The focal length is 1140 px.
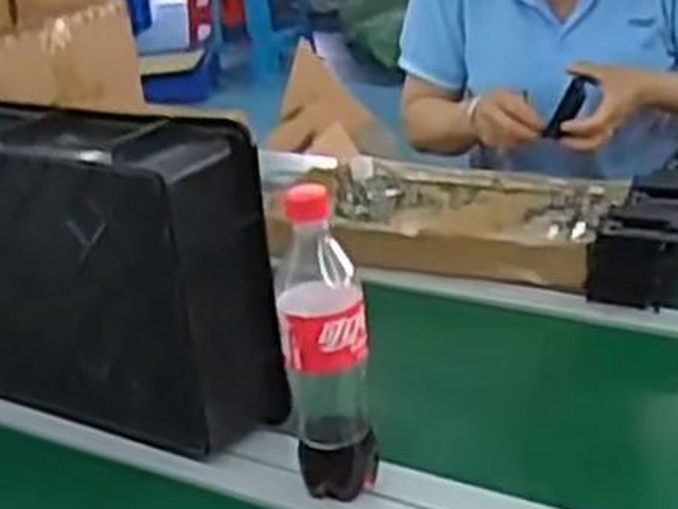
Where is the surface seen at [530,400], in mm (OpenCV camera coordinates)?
(277, 211, 1644)

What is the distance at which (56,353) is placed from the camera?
1.03 m

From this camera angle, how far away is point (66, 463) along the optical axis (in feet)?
3.73

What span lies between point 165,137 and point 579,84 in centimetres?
68.5

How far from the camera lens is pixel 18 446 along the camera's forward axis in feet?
3.84

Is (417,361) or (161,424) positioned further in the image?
(417,361)

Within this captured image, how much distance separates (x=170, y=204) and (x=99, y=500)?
38.4 cm

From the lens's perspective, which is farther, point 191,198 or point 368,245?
point 368,245

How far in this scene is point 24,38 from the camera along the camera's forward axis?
260.1 cm

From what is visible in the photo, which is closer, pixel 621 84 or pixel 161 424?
pixel 161 424

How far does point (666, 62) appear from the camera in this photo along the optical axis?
1.54m

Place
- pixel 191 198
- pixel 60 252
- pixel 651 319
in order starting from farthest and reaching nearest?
1. pixel 651 319
2. pixel 60 252
3. pixel 191 198

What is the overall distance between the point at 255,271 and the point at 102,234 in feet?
0.42

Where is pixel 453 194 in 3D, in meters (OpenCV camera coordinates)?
(0.148, -0.077, 1.475)

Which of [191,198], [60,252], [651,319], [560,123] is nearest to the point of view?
[191,198]

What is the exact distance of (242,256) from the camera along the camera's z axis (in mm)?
942

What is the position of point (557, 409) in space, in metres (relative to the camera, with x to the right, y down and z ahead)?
(0.314, 0.222, 1.632)

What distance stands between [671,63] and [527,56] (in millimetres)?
197

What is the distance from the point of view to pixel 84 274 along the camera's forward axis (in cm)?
96.6

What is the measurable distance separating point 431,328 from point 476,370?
0.09 meters

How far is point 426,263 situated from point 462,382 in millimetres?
479

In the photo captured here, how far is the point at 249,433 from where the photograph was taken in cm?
97.0

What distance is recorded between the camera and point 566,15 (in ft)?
5.13
